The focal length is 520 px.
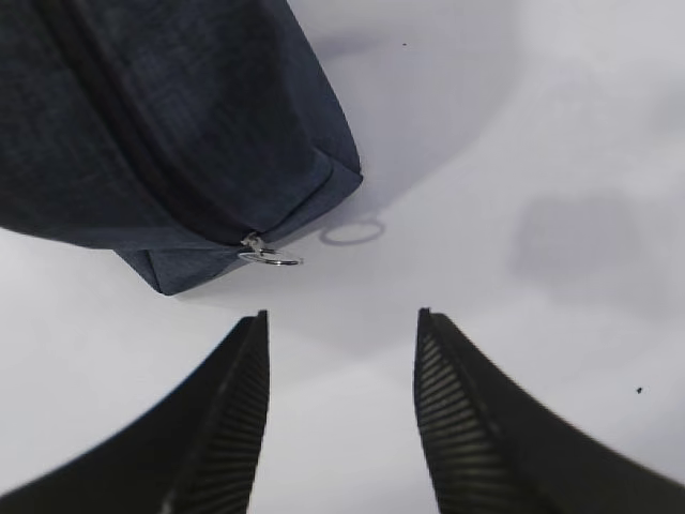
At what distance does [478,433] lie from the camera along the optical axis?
7.4cm

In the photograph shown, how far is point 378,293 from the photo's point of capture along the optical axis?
1.021 ft

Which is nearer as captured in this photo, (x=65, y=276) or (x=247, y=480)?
(x=247, y=480)

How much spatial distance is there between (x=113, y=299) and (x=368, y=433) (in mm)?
163

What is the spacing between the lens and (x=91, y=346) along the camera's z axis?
29.6 cm

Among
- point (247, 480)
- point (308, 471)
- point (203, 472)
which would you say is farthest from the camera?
point (308, 471)

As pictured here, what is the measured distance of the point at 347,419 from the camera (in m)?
0.29

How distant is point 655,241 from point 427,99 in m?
0.17

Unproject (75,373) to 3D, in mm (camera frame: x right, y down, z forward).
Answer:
(-149, 75, 292)

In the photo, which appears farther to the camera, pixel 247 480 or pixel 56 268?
pixel 56 268

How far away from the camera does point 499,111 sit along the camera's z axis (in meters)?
0.35

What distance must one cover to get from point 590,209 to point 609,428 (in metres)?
0.13

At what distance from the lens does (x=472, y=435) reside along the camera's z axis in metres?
0.08

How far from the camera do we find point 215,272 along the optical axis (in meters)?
0.30

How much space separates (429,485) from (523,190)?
0.18m

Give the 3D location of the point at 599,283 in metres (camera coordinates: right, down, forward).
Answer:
(0.155, 0.028, 0.322)

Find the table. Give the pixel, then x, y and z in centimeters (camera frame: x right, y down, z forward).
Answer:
(514, 160), at (10.9, -5.0, 33.8)

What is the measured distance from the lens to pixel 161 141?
0.493 feet
